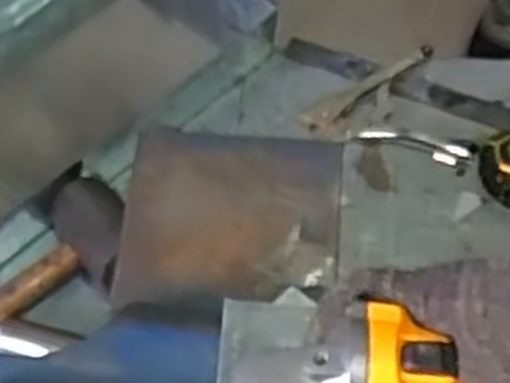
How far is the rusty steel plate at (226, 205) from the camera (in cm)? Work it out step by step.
Edges: (123, 216), (339, 216)
True size ≈ 15.3 cm
Apparent size = 339 - 123 = 216 px
Focal length ≈ 990 px
Depth = focal length × true size / apparent size = 990 × 15.3 / 216 = 70.1 cm
